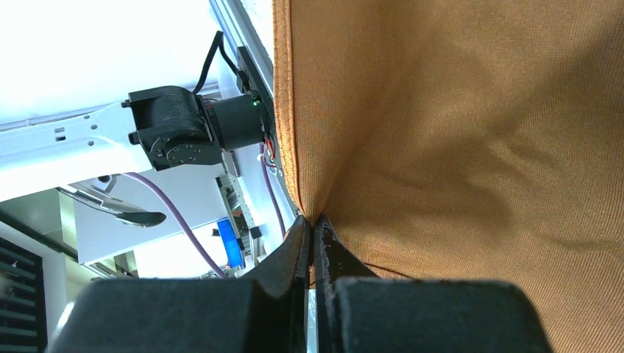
[request] As seen in the photo, which lies farther from the camera: the napkin @ (470,140) or the surface at (30,236)? Answer in a sentence.
[reply] It's the surface at (30,236).
[request] Is the surface at (483,28) out past 20 cm from the camera? Yes or no?
[reply] No
[request] Need to know how much deeper the surface at (446,240) is than the surface at (567,254). Answer in a sentence.
[reply] The surface at (446,240) is farther by 4.2 cm.
[request] Roughly how far is the surface at (55,65) from the napkin @ (470,140) in the actual scene? Tell me briefly.
[reply] About 67.7 cm.
[request] So how far away from us is the surface at (55,65) in this picture? Answer in a sentence.
[reply] It's about 53.9 cm away.
[request] Which is closer to the camera if you compare the surface at (546,157) and the surface at (44,209)? Answer in a sentence.
[reply] The surface at (546,157) is nearer the lens.
